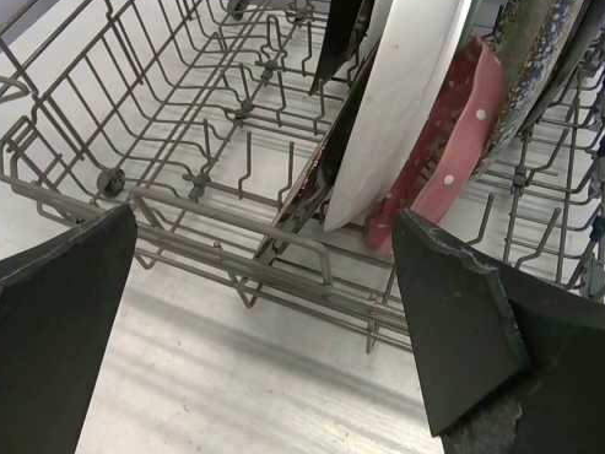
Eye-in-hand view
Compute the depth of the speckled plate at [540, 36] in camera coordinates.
Somewhere near 27 cm.
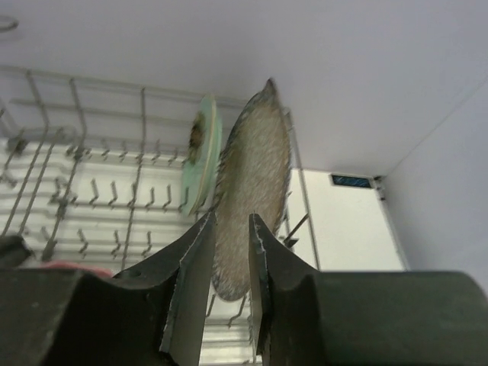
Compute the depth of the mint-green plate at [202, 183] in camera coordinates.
Somewhere near 39 cm.
